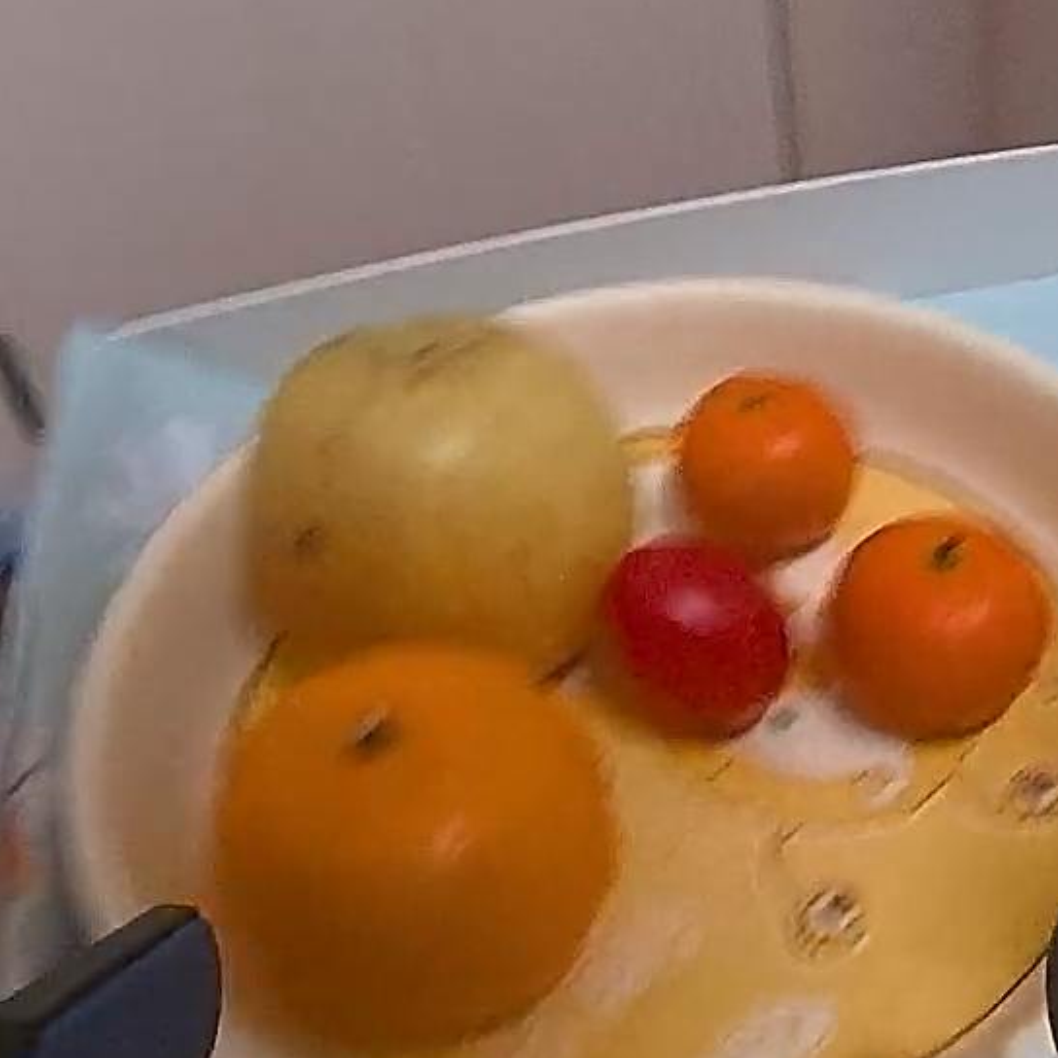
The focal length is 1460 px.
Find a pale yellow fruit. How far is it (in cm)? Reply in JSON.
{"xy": [440, 479], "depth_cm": 23.6}
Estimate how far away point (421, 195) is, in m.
1.249
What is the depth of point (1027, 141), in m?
1.214
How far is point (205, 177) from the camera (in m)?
1.194
